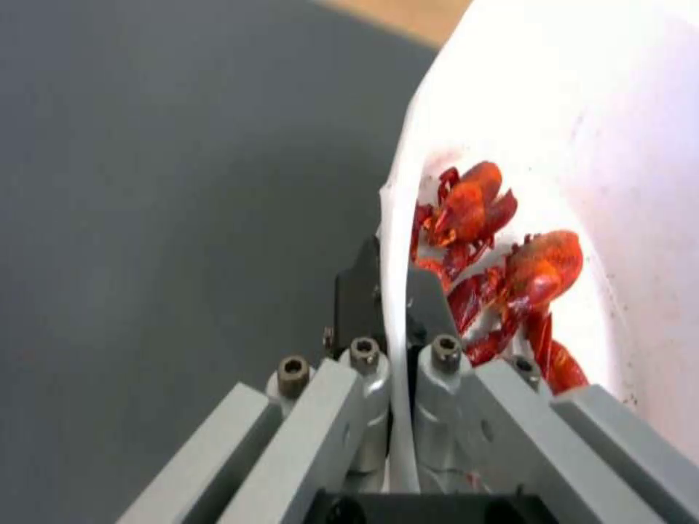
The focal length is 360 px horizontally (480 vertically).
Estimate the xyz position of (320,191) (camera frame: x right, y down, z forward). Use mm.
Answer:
(-21, -40, 257)

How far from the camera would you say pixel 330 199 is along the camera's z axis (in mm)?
257

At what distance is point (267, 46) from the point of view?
283mm

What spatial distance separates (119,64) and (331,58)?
15.7 centimetres

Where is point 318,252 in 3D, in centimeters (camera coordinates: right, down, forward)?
(-2.1, -0.6, 24.2)

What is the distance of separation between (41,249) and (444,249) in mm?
222

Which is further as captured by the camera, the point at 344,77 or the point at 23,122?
the point at 344,77

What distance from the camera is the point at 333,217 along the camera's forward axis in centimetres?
25.4

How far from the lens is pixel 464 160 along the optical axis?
20.4 cm

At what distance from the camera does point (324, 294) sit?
234 mm

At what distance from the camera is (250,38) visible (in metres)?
0.28

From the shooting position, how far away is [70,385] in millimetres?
181

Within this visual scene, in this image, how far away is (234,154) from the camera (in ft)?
0.81

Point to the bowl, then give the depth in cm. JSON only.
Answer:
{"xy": [568, 132], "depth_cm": 19.9}

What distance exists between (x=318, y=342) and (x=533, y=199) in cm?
14.7

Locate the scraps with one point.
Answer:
[503,276]

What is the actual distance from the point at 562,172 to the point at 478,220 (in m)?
0.07

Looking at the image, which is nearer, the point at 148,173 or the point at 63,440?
the point at 63,440
